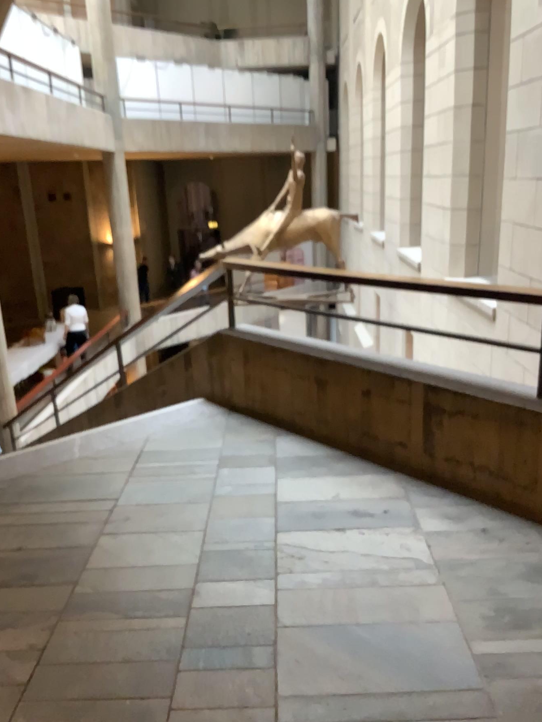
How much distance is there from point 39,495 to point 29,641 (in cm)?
114

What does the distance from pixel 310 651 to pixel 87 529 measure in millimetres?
1245

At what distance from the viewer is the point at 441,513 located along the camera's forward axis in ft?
9.27

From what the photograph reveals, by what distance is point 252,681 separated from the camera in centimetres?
196

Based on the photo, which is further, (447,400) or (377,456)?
(377,456)

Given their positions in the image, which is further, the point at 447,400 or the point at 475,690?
the point at 447,400

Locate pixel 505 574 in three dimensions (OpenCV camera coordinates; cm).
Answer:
(85, 77, 238)

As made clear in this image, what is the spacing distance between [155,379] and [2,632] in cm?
276

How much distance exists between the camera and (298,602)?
7.59 feet

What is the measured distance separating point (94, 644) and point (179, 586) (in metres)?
0.38

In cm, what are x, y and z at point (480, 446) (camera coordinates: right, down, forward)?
(92, 38, 287)

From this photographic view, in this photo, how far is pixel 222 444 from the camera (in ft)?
12.4

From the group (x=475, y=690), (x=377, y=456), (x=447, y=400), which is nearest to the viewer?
(x=475, y=690)

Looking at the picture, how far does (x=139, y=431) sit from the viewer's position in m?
4.05

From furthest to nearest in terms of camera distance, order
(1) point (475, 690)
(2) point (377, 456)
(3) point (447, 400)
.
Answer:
(2) point (377, 456) → (3) point (447, 400) → (1) point (475, 690)

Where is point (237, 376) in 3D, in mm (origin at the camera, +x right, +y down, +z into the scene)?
(-215, 101, 4174)

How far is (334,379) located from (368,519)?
2.93 feet

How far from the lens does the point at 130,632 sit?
221 centimetres

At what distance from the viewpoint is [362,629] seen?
7.07 ft

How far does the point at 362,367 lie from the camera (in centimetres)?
333

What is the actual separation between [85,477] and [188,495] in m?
0.64

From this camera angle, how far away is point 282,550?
2634 mm
